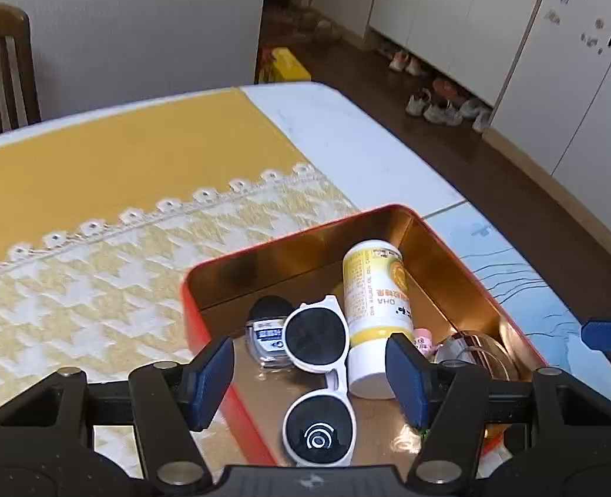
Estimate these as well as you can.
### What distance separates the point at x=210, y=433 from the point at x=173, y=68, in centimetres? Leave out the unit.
113.3

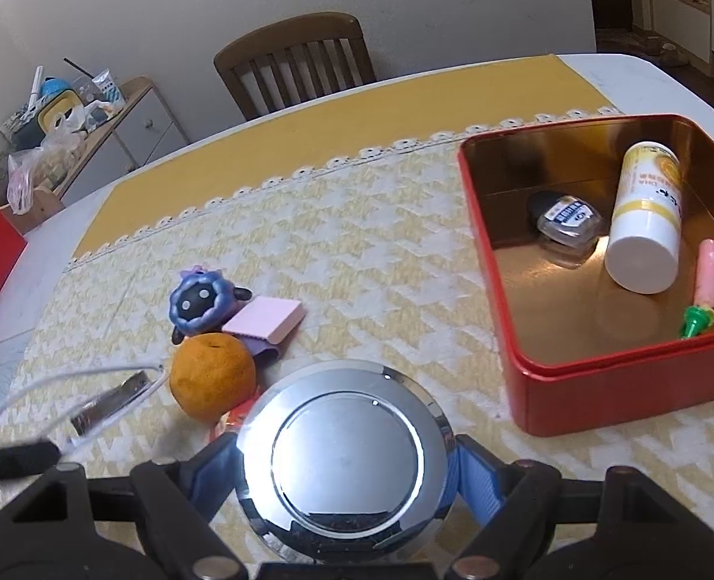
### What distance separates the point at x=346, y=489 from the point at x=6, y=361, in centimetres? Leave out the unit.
54.1

